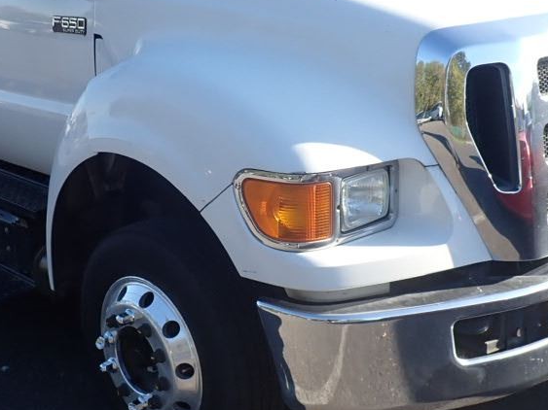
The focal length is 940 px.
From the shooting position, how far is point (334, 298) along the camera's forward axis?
2713 millimetres

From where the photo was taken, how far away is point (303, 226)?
267 cm

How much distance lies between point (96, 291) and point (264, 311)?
0.92 metres

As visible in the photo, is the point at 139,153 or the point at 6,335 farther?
the point at 6,335

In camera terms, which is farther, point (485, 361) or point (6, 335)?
point (6, 335)

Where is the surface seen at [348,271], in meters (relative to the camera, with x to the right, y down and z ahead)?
(0.20, 0.18, 2.65)

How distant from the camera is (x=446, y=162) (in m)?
2.74

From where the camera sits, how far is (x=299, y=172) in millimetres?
2616

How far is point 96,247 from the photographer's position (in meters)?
3.47

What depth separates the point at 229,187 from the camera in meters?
2.78

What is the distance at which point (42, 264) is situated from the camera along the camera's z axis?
400 centimetres

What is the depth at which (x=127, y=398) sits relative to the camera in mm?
3446

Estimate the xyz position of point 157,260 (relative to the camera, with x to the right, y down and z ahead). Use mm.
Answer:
(-386, 184, 3075)

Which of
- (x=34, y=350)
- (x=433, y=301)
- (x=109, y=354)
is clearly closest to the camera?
(x=433, y=301)

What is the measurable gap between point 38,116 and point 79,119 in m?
0.70

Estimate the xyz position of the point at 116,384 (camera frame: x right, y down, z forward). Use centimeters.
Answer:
(-59, 67, 346)

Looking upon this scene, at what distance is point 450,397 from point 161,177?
1.16m

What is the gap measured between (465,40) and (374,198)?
0.52 m

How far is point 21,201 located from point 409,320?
2.08 meters

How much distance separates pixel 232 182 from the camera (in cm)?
277

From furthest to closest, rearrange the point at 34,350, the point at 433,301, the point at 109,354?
the point at 34,350 > the point at 109,354 > the point at 433,301

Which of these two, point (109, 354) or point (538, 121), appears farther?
point (109, 354)

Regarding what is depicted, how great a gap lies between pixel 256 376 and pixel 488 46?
1.23 metres
